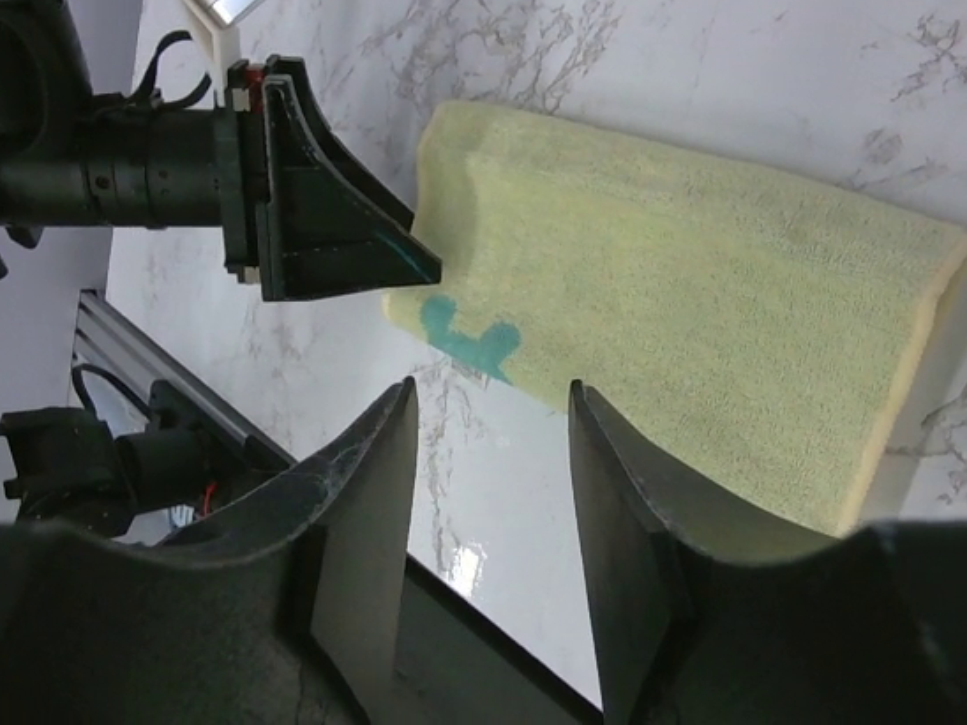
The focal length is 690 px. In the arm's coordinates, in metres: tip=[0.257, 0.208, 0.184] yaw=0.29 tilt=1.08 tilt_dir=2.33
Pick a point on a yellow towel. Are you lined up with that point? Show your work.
Yellow towel: pixel (747, 306)
Going straight down, the gripper lands at: (750, 367)
Offset right in the image ~ 0.000 m
Offset up in the image ~ 0.024 m
Image right, in the arm's axes = (cos(yaw), sin(yaw)) = (cos(0.29), sin(0.29)) = (0.958, 0.286)
Image up, in the arm's axes = (-sin(yaw), cos(yaw)) = (-0.286, 0.958)
Move = offset right * image right + offset up * image up = 0.000 * (0.958, 0.286) + 0.024 * (-0.286, 0.958) = (-0.007, 0.023) m
New position = tip + move = (0.257, 0.208) + (-0.007, 0.023) = (0.250, 0.231) m
Distance to move = sqrt((-0.007)**2 + 0.023**2) = 0.024 m
Lined up (within 0.02 m)? 0.024 >= 0.02, so no
